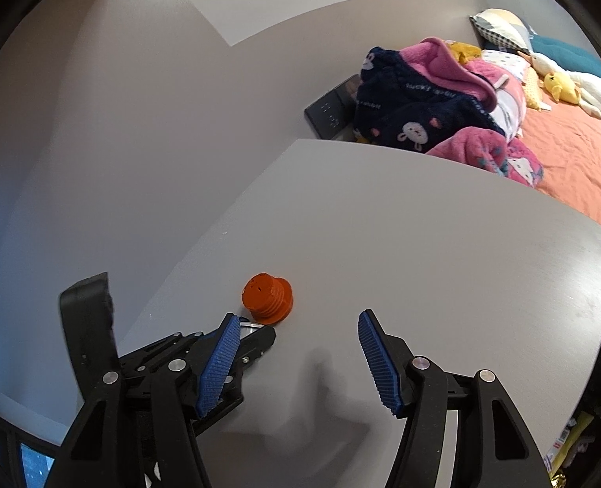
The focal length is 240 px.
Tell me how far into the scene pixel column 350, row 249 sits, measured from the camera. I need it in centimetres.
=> Around 21.9 centimetres.
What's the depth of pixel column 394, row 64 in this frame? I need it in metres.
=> Around 0.306 metres.
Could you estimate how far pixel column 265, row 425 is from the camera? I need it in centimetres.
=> Around 15.3 centimetres.
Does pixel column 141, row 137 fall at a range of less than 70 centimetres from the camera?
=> Yes.
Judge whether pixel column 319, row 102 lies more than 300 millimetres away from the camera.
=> Yes.
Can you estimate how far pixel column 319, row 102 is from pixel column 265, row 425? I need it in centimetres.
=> Around 50.2 centimetres.
